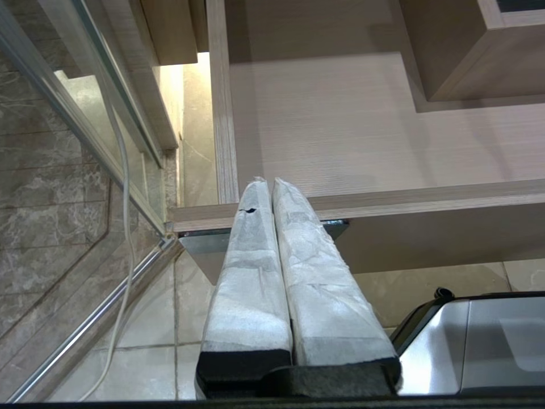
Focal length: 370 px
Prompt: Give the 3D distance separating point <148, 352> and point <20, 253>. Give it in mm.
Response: 278 mm

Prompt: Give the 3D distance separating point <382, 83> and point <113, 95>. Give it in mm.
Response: 332 mm

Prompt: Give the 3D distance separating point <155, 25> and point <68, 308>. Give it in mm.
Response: 447 mm

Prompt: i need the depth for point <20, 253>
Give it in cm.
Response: 58.3 cm

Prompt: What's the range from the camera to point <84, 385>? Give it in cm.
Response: 54.6 cm

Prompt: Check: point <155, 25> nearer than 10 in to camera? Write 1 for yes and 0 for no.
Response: 0

